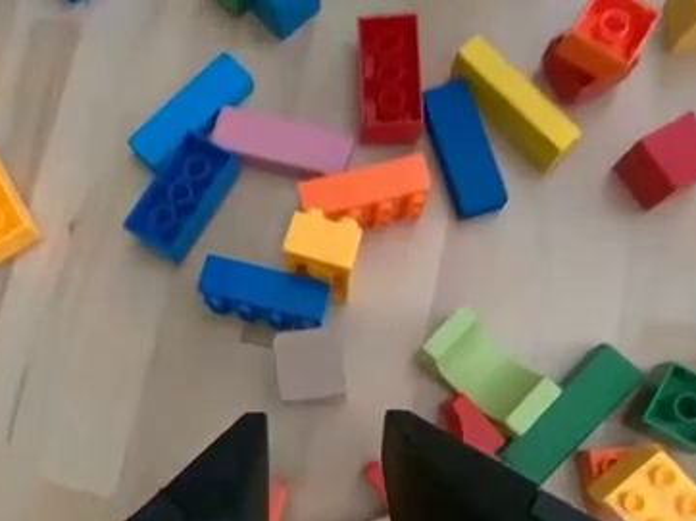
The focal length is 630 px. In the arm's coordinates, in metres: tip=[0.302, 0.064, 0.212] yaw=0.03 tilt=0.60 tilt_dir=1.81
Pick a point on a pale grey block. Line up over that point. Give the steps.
Pale grey block: pixel (308, 354)
Where the gripper would land: (348, 478)
Offset right in the picture: about -0.019 m
Offset up in the picture: about 0.063 m
Picture right, in the arm's axes = (cos(yaw), sin(yaw)) = (cos(0.03), sin(0.03)) = (1.000, 0.030)
Picture up, in the arm's axes = (-sin(yaw), cos(yaw)) = (-0.030, 1.000)
Move = offset right * picture right + offset up * picture up = -0.019 * (1.000, 0.030) + 0.063 * (-0.030, 1.000) = (-0.021, 0.062) m
Target = tip + move = (0.302, 0.064) + (-0.021, 0.062) = (0.281, 0.126) m
Distance to move = sqrt((-0.021)^2 + 0.062^2) = 0.065 m
Lined up before moving (within 0.02 m)? 0.065 >= 0.02, so no
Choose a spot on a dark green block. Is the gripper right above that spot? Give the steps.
Dark green block: pixel (683, 412)
Where the gripper would land: (348, 478)
Offset right in the picture: about 0.158 m
Offset up in the picture: about 0.029 m
Picture right, in the arm's axes = (cos(yaw), sin(yaw)) = (cos(0.03), sin(0.03)) = (1.000, 0.030)
Picture up, in the arm's axes = (-sin(yaw), cos(yaw)) = (-0.030, 1.000)
Move = offset right * picture right + offset up * picture up = 0.158 * (1.000, 0.030) + 0.029 * (-0.030, 1.000) = (0.157, 0.034) m
Target = tip + move = (0.302, 0.064) + (0.157, 0.034) = (0.459, 0.098) m
Distance to move = sqrt(0.157^2 + 0.034^2) = 0.161 m
Lined up (within 0.02 m)? 0.161 >= 0.02, so no
